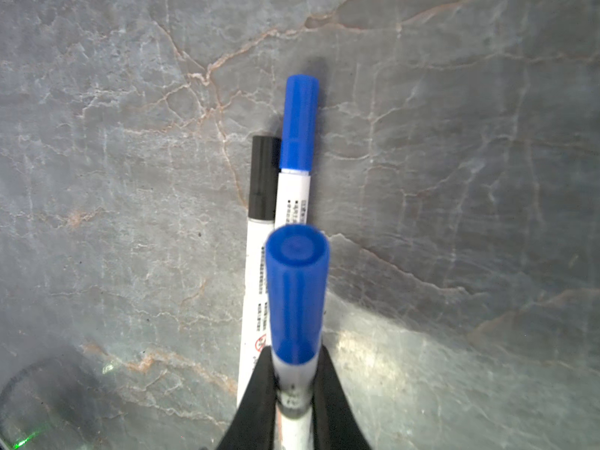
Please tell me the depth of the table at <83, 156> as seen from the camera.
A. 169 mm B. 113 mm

A.

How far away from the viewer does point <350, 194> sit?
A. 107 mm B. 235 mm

A.

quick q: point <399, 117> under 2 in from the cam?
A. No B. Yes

A.

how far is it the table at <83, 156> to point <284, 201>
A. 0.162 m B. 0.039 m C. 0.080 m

A.

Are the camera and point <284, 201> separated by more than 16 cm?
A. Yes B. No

B.

